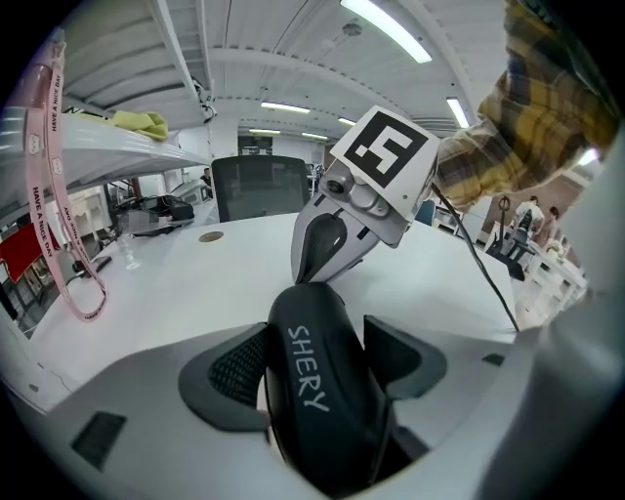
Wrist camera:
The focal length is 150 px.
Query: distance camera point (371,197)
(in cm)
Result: 12.7 cm
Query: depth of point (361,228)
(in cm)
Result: 14.5 cm
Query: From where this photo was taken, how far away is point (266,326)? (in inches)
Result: 3.9 in
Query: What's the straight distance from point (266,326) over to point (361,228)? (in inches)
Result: 4.9 in
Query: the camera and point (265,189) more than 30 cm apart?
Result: yes
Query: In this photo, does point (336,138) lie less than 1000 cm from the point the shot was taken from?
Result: yes
